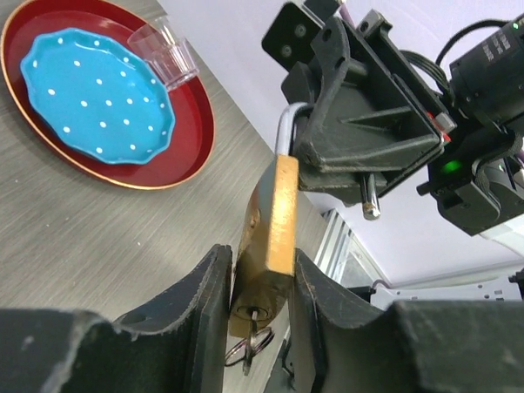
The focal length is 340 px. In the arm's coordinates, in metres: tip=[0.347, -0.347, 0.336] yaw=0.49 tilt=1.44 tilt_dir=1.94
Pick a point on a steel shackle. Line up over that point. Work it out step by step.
Steel shackle: pixel (285, 130)
Going straight down, the gripper lands at: (50, 339)
Error right in the image ~ -0.009 m, ignoring height (the point only appears right of the landing spot because of the viewpoint)
Error up in the image ~ 0.048 m
Image right, in the arm's axes = (cos(yaw), sin(yaw)) = (cos(0.49), sin(0.49)) = (0.882, 0.471)
Image up, in the arm's axes = (-sin(yaw), cos(yaw)) = (-0.471, 0.882)
Move = error right * image right + error up * image up = -0.009 * (0.882, 0.471) + 0.048 * (-0.471, 0.882) = (-0.031, 0.038) m
New position = tip + move = (0.347, -0.347) + (-0.031, 0.038) = (0.316, -0.309) m
Distance to move = sqrt((-0.031)**2 + 0.038**2) = 0.049 m
Already lined up (within 0.02 m)? 0.049 >= 0.02, so no
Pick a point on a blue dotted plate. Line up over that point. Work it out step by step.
Blue dotted plate: pixel (96, 95)
Going straight down, the gripper lands at: (50, 339)
Error right in the image ~ -0.036 m, ignoring height (the point only appears right of the landing spot because of the viewpoint)
Error up in the image ~ 0.307 m
Image right, in the arm's axes = (cos(yaw), sin(yaw)) = (cos(0.49), sin(0.49)) = (0.882, 0.471)
Image up, in the arm's axes = (-sin(yaw), cos(yaw)) = (-0.471, 0.882)
Move = error right * image right + error up * image up = -0.036 * (0.882, 0.471) + 0.307 * (-0.471, 0.882) = (-0.176, 0.254) m
New position = tip + move = (0.347, -0.347) + (-0.176, 0.254) = (0.171, -0.093) m
Distance to move = sqrt((-0.176)**2 + 0.254**2) = 0.309 m
Already lined up (within 0.02 m)? 0.309 >= 0.02, so no
